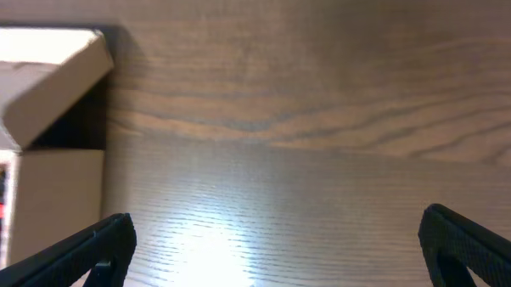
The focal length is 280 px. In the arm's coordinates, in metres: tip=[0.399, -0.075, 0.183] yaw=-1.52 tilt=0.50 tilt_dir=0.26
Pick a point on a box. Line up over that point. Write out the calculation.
Box: at (60, 209)
Where the gripper would land: (287, 177)
Offset right in the image ≈ -0.210 m
Offset up in the image ≈ -0.029 m
Image right, in the arm's axes = (cos(yaw), sin(yaw)) = (cos(-1.52), sin(-1.52)) = (0.051, -0.999)
Image up, in the arm's axes = (-sin(yaw), cos(yaw)) = (0.999, 0.051)
Move = offset right × image right + offset up × image up = -0.210 × (0.051, -0.999) + (-0.029) × (0.999, 0.051) = (-0.040, 0.208) m
Goal = tip + move = (0.399, -0.075) + (-0.040, 0.208) = (0.359, 0.133) m
Distance to move = √((-0.040)² + 0.208²) = 0.212 m
Already lined up (within 0.02 m)? 0.212 ≥ 0.02, so no
